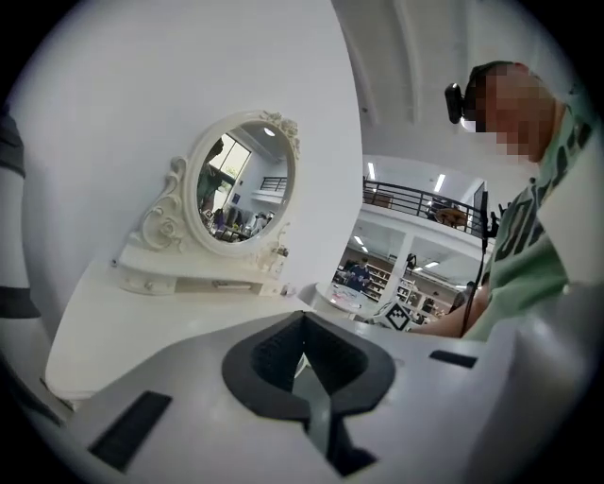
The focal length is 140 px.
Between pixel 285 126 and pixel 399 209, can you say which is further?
pixel 399 209

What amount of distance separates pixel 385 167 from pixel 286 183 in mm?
5452

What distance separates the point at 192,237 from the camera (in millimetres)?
455

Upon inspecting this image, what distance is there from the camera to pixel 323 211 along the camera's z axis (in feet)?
3.807

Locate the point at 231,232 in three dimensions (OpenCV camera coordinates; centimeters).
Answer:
(-32.6, -4.5, 61.9)

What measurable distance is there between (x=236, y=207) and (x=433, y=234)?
164.11 inches

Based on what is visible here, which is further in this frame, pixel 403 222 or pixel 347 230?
pixel 403 222

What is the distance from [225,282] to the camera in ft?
1.938

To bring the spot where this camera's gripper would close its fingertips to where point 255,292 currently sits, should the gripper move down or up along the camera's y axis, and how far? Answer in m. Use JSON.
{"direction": "down", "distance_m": 0.207}

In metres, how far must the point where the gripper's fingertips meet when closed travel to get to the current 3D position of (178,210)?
0.535

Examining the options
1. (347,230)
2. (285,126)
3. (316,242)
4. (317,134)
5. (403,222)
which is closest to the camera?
(285,126)

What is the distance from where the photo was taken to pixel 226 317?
41.9 centimetres

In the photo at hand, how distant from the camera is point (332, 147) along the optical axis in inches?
38.74

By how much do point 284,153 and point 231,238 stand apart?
52.4cm

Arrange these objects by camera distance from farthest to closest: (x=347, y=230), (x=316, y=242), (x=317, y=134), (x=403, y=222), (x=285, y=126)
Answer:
(x=403, y=222), (x=347, y=230), (x=316, y=242), (x=317, y=134), (x=285, y=126)

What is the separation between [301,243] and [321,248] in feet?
1.246

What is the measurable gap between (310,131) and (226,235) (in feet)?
2.512

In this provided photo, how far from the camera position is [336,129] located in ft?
3.098

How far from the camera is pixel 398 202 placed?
140.57 inches

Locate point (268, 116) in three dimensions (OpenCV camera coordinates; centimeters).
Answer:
(-14.7, -54.7, 49.6)

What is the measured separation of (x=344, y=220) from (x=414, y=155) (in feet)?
14.818

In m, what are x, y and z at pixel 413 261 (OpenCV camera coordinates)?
(2.856, 0.503, 3.079)

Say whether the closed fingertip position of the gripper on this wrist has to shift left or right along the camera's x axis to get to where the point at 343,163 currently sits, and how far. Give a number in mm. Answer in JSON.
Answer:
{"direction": "right", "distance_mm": 386}

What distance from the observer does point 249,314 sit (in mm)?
503

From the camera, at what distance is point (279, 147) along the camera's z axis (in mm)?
658

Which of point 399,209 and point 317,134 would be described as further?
point 399,209

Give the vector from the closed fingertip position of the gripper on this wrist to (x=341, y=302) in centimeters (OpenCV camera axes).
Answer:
(34.6, 50.2, 109.6)
